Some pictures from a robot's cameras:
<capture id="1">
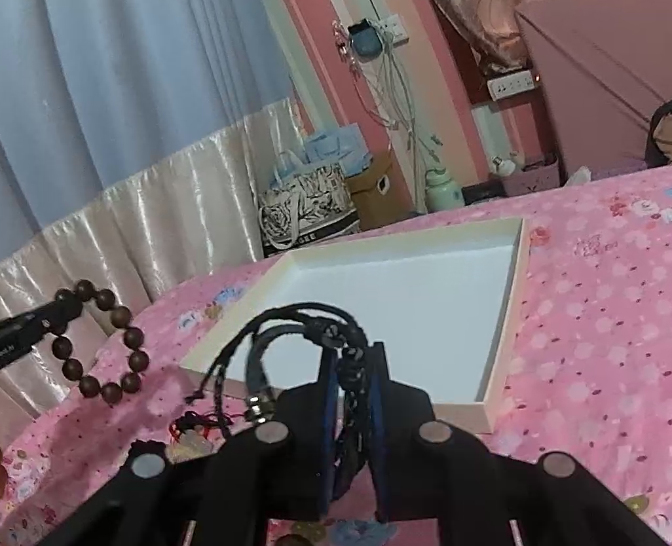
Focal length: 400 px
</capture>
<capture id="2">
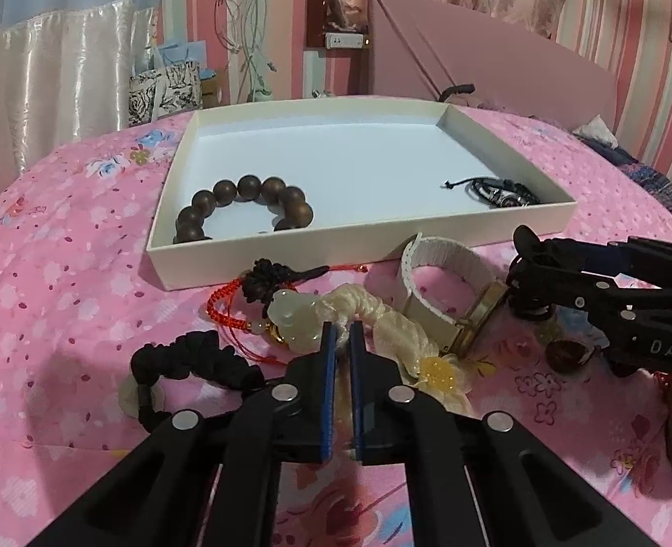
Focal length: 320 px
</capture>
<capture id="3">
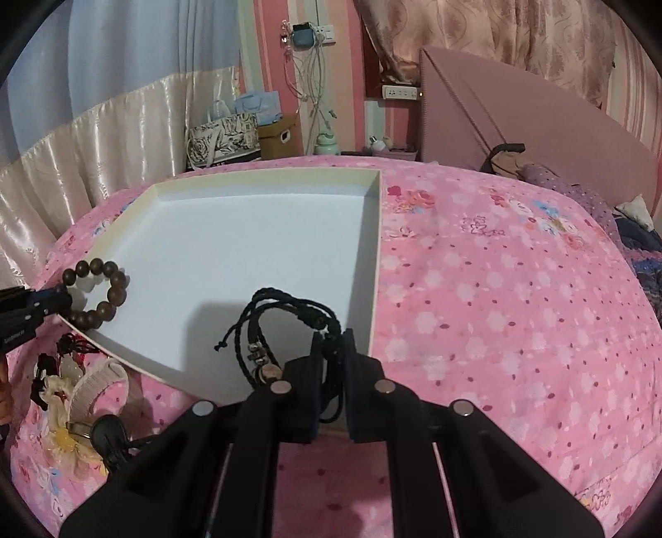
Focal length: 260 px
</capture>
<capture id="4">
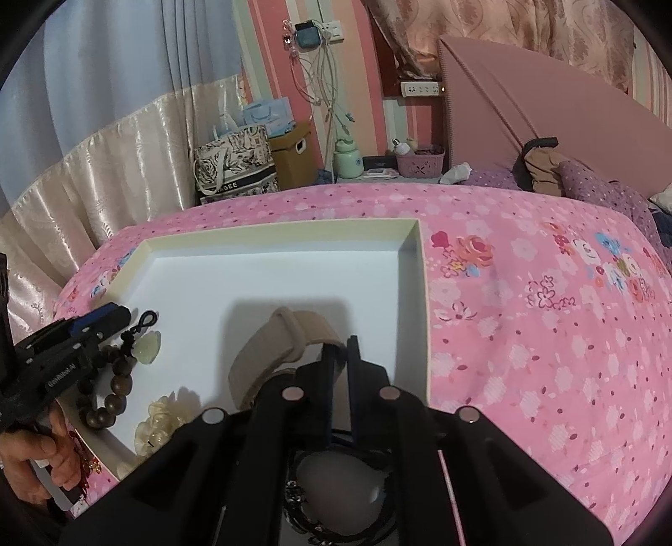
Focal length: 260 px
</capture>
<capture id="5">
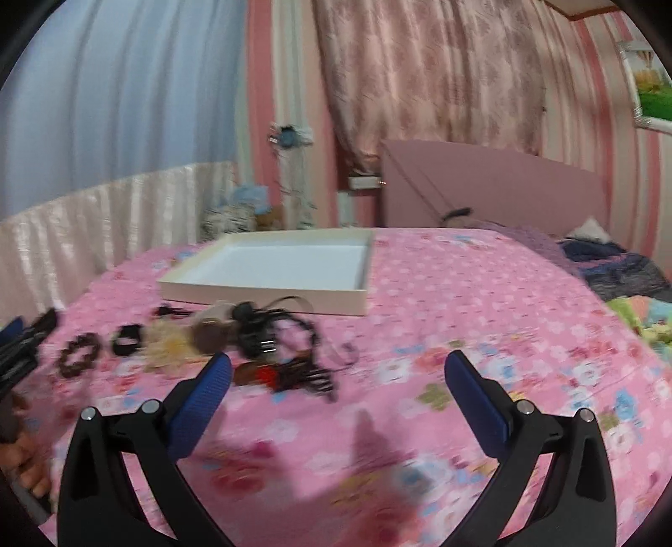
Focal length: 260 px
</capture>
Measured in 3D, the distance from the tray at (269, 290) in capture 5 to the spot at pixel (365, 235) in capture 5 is 26.1 cm.
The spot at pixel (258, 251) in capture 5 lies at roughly 51.9 cm from the camera.
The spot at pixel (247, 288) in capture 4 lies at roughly 21.7 cm from the camera.
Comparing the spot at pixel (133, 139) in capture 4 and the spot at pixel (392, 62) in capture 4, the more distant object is the spot at pixel (392, 62) in capture 4.
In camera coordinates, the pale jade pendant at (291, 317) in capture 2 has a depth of 13.8 cm.
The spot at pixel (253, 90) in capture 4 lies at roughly 84.3 cm from the camera.
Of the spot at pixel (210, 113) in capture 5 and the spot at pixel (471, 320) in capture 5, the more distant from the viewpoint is the spot at pixel (210, 113) in capture 5.
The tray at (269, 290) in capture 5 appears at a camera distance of 29.5 cm.
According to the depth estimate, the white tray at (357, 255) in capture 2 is 18.7 cm from the camera.
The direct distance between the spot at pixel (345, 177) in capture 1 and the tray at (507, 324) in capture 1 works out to 88.5 cm.
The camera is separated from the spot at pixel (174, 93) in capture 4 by 42.7 cm.
